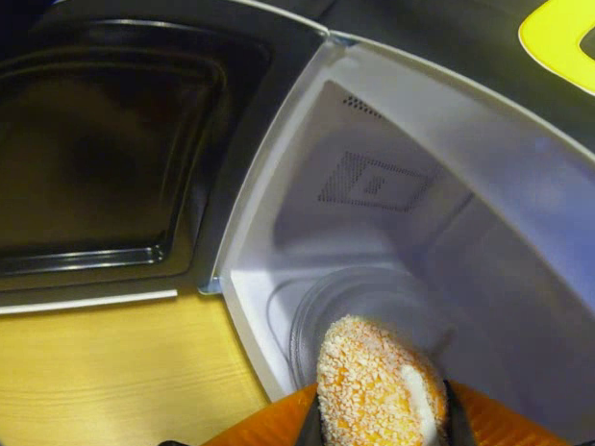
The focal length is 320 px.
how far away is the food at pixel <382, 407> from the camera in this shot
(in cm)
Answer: 9.6
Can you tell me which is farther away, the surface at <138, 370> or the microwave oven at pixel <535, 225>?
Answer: surface at <138, 370>
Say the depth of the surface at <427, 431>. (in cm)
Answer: 8.5
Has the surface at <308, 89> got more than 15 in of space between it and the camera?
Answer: no
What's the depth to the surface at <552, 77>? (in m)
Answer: 0.345
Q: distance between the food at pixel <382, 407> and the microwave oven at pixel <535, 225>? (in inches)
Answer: 3.7
